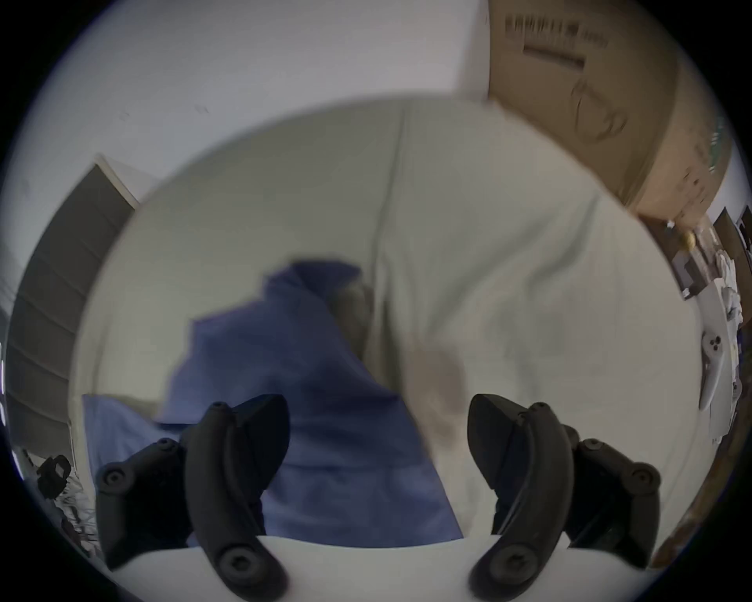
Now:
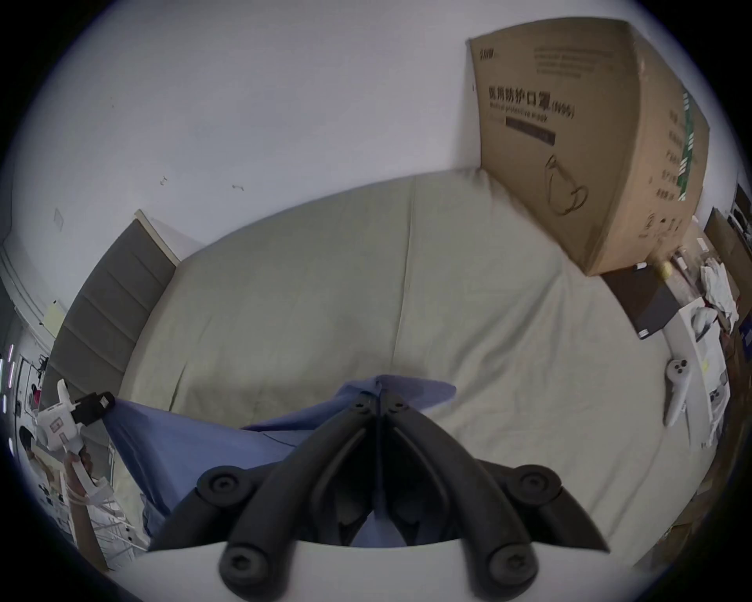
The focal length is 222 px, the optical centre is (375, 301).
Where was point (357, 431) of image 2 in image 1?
on the gripper
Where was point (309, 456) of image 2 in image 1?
on the gripper
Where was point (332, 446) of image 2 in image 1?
on the gripper
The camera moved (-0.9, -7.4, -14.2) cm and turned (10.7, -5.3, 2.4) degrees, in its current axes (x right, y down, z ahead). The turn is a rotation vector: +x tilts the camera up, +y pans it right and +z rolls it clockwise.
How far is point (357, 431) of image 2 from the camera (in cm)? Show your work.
In image 1: it moves with the camera, so can't triangulate
Depth by eye ≈ 7.4 cm
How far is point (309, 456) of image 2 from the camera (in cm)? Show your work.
In image 1: it moves with the camera, so can't triangulate
Depth by eye ≈ 5.7 cm
